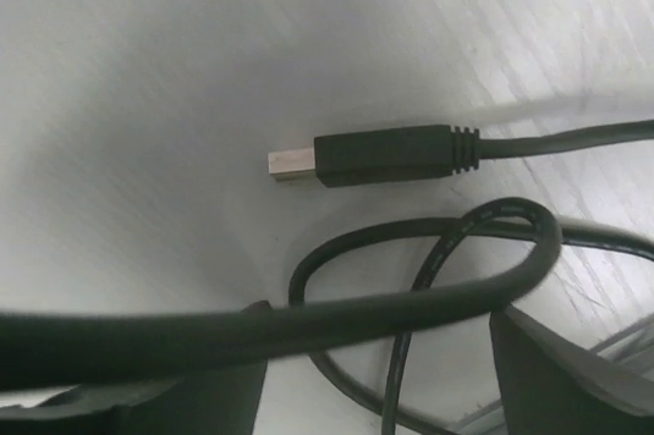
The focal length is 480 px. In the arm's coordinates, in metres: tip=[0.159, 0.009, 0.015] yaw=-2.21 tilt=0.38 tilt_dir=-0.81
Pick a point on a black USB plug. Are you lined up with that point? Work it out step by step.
Black USB plug: at (382, 154)
Spot straight below the gripper: (377, 304)
Offset right in the picture ~ 0.002 m
Offset up in the picture ~ 0.053 m
Picture right, in the arm's axes = (cos(yaw), sin(yaw)) = (cos(-2.21), sin(-2.21)) = (-0.597, -0.803)
Picture up, in the arm's axes = (-sin(yaw), cos(yaw)) = (0.803, -0.597)
Move = offset right * picture right + offset up * picture up = 0.002 * (-0.597, -0.803) + 0.053 * (0.803, -0.597) = (0.041, -0.033) m
Goal = tip + move = (0.159, 0.009) + (0.041, -0.033) = (0.200, -0.024) m
Length of the move = sqrt(0.041**2 + (-0.033)**2) = 0.053 m
Lined up (within 0.02 m)? 0.053 >= 0.02, so no
